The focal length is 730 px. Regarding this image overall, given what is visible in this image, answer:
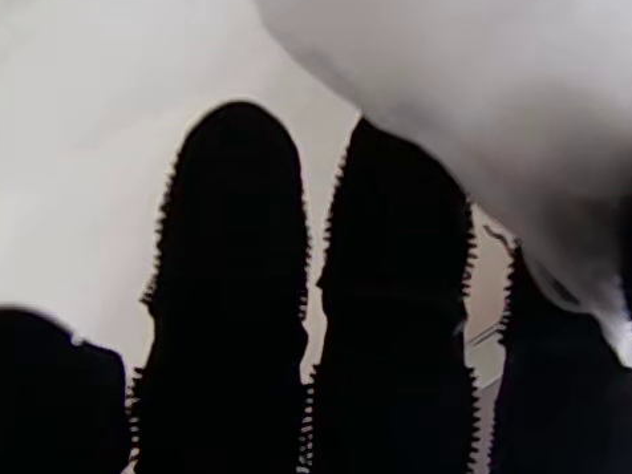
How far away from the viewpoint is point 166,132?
2.123 ft

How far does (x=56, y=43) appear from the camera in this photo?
601 mm

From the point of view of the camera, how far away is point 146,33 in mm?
624

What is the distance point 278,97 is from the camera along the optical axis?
67.4cm

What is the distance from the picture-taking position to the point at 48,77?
603mm

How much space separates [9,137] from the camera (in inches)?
23.69

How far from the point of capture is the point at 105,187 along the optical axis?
2.092ft

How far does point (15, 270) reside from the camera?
62.5cm

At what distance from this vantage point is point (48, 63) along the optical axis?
0.60m
